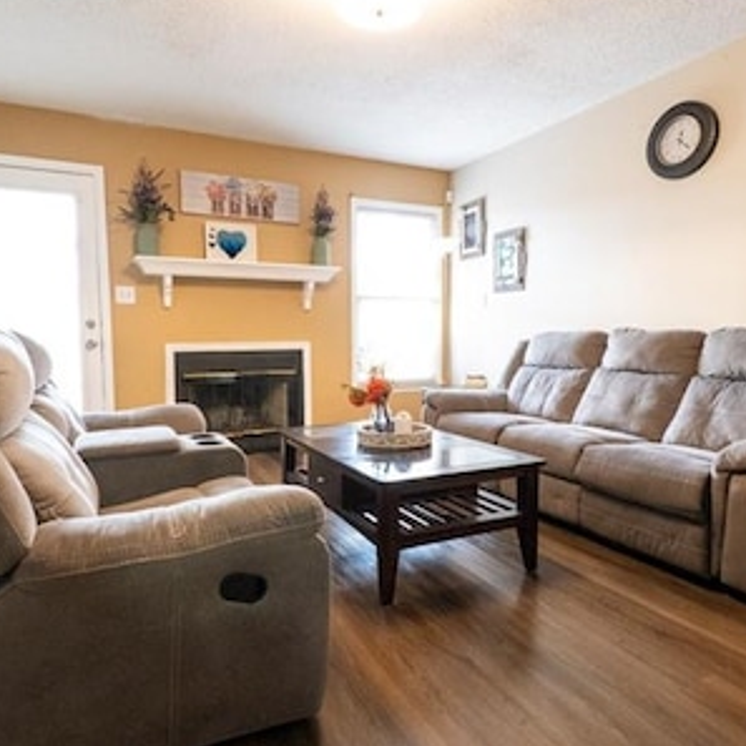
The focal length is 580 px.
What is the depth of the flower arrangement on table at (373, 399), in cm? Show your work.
Endpoints: (376, 365), (376, 430)
Actual size ≈ 28.3 cm
Size in the image = 430 − 365 = 65 px
Distance = focal length × actual size ÷ size in the image = 580 × 28.3 ÷ 65 = 252.5 cm
